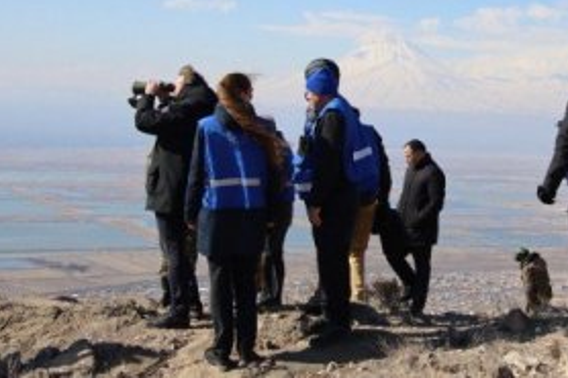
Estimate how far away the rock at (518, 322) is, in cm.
848.4
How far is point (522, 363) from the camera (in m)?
7.22
